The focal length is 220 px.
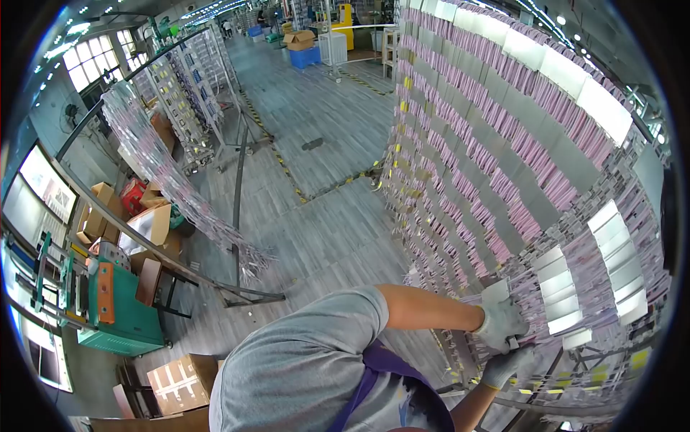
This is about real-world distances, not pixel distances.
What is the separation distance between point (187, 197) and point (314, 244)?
99.2 cm

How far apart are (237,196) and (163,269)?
782 mm

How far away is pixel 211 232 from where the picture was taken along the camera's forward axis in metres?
1.11

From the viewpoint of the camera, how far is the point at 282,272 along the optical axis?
1.51 meters

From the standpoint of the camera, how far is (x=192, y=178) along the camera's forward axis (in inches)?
79.37

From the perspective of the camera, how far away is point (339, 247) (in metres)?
1.64

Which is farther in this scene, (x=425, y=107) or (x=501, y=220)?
(x=425, y=107)

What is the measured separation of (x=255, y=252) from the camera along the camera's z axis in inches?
58.41

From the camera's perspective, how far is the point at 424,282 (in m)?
1.31

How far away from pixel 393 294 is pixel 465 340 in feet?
0.98

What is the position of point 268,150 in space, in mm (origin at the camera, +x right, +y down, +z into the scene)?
(-787, -732, 2221)

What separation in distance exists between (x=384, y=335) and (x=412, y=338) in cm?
18.9

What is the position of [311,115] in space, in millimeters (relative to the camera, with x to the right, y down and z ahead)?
(-368, -1256, 2470)

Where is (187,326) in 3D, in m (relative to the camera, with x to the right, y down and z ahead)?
(-1.195, 0.830, 1.258)

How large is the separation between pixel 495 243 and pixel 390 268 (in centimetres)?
93.5

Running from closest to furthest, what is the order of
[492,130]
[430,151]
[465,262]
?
[492,130]
[465,262]
[430,151]

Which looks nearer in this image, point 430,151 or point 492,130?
point 492,130

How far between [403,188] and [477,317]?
111.9 centimetres

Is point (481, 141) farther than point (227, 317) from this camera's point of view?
No

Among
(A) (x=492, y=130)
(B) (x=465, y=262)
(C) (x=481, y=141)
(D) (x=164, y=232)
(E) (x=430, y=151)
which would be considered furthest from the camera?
(D) (x=164, y=232)

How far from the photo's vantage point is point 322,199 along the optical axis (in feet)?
6.26

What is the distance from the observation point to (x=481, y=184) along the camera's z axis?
664mm

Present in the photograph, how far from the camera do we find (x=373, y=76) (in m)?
2.96
